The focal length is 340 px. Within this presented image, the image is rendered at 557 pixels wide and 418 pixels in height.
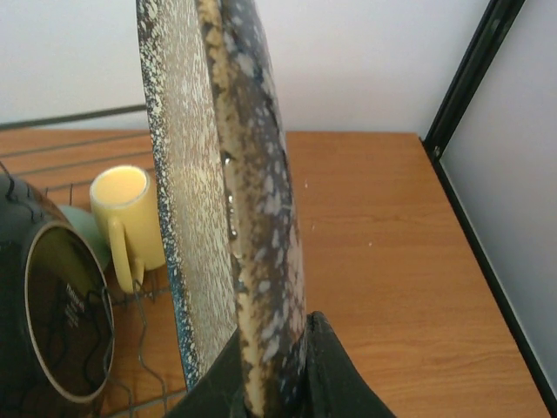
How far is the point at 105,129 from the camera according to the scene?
0.583 metres

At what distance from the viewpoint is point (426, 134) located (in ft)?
2.041

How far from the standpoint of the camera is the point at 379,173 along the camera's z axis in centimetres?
53.3

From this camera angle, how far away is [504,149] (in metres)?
0.470

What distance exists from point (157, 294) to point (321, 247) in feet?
0.674

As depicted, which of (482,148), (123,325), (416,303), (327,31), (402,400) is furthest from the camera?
(482,148)

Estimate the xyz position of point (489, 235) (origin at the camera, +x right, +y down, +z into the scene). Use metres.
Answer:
(0.311, 0.041, 0.496)

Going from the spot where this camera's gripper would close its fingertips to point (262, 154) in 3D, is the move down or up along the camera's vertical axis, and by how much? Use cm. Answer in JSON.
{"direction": "up", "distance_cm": 4.1}

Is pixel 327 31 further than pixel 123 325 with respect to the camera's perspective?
Yes

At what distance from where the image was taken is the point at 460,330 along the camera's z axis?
37.4cm

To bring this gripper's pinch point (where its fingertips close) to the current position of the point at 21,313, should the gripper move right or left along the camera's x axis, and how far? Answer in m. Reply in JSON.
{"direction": "left", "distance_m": 0.149}

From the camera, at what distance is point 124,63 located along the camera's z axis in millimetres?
500

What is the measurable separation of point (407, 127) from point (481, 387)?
1.396 ft

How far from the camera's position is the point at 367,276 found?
41.4 cm

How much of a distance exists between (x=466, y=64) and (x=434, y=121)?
0.108 metres

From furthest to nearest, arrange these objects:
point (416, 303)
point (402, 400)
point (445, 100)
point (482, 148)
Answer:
point (445, 100) → point (482, 148) → point (416, 303) → point (402, 400)

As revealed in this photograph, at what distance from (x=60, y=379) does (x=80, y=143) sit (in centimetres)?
44.2

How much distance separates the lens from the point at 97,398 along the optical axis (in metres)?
0.255

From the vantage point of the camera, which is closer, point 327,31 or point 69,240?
point 69,240

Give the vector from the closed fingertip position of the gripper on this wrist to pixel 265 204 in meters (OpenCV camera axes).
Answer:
(-0.004, -0.033, -0.042)

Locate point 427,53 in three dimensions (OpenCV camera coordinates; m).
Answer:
(0.225, -0.231, 0.508)

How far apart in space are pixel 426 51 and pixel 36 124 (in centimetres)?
64.6

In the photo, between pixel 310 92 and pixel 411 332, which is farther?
pixel 310 92

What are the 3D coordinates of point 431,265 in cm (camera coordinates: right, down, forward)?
(19.3, 7.3, 42.8)

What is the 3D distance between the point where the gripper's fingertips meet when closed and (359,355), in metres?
0.296

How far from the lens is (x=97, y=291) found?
1.003ft

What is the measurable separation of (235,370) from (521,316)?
19.73 inches
